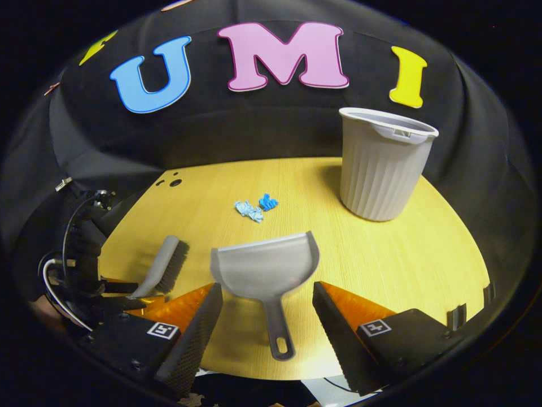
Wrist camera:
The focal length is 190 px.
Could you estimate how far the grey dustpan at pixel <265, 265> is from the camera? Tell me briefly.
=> Roughly 13 inches.
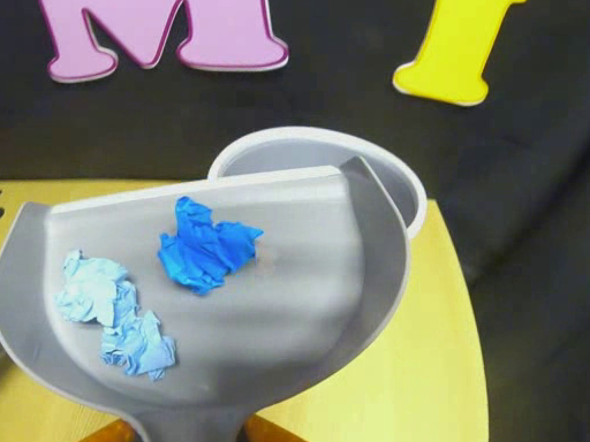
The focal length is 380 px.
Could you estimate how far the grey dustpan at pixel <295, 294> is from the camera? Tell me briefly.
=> Roughly 7 inches.
